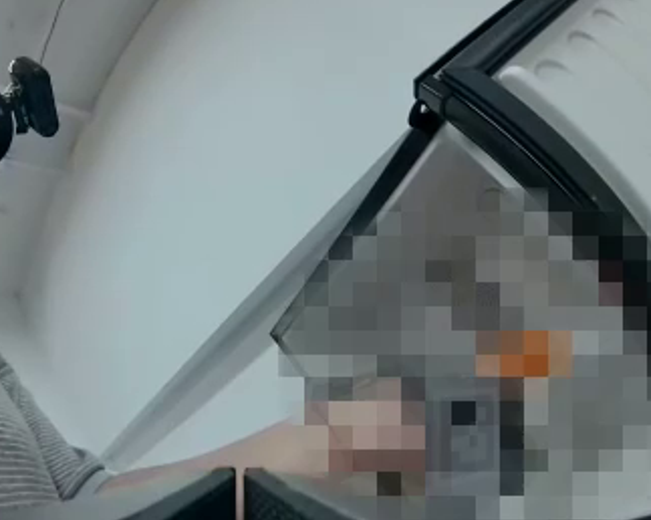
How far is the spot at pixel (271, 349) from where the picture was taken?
roughly 106.7 centimeters
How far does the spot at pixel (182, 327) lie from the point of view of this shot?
roughly 104.9 centimeters
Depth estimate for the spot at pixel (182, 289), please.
roughly 105.8 centimeters
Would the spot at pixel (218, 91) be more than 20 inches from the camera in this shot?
yes
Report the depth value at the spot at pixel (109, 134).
roughly 127.1 centimeters
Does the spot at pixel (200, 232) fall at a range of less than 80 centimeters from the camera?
no
